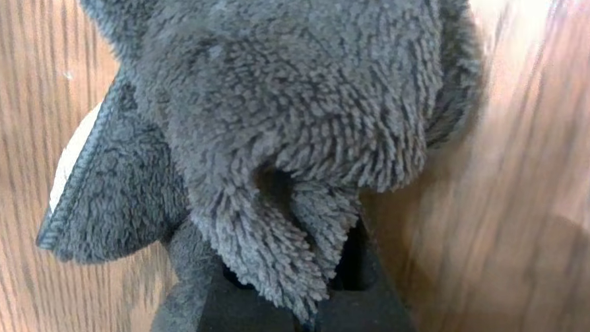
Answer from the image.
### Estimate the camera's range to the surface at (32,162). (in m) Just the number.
0.211

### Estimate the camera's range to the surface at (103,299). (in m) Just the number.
0.228

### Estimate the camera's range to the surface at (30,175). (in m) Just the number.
0.215

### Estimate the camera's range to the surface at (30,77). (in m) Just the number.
0.193

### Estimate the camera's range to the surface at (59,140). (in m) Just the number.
0.199

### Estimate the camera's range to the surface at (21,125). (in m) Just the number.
0.206

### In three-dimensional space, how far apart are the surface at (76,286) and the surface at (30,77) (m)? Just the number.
0.119

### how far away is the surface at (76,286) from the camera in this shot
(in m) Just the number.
0.233

